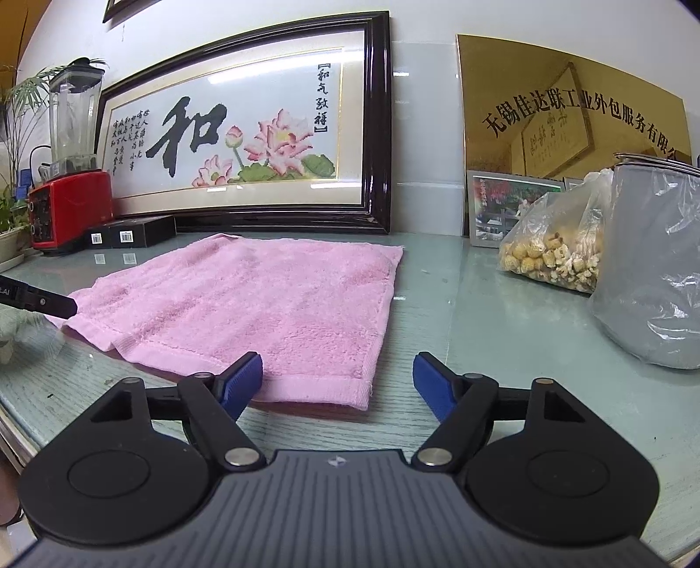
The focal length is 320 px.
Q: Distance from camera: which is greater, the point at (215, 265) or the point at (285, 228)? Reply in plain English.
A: the point at (285, 228)
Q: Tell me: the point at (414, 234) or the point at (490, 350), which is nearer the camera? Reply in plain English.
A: Pretty sure it's the point at (490, 350).
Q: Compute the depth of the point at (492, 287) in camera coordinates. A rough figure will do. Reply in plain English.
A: I'd estimate 308 millimeters.
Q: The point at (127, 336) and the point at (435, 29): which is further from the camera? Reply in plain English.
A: Farther: the point at (435, 29)
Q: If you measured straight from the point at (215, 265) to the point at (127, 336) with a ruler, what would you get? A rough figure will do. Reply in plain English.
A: About 170 millimeters, straight-line.
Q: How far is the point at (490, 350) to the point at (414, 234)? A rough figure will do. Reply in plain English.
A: I get 378 millimeters.
